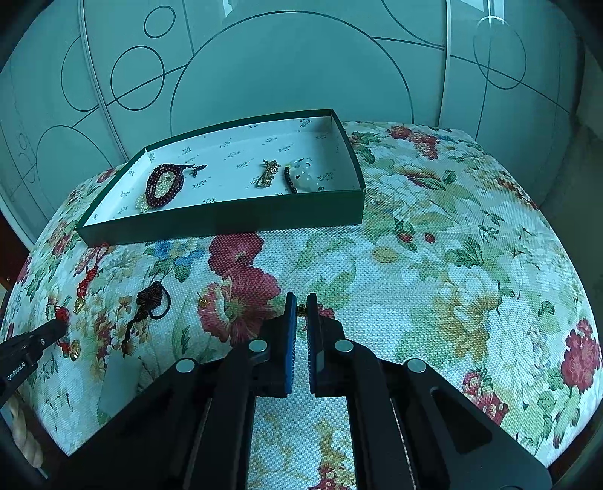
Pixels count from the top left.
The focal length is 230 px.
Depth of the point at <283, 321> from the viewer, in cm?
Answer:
Approx. 9.6 centimetres
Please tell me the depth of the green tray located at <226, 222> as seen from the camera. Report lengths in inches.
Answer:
Approx. 7.2 inches
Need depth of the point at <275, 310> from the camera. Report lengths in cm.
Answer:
Approx. 14.5 centimetres
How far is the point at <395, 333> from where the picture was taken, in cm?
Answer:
Approx. 12.6 centimetres
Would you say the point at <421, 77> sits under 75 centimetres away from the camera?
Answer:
Yes
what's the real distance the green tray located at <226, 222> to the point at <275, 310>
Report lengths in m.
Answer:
Approx. 0.085 metres
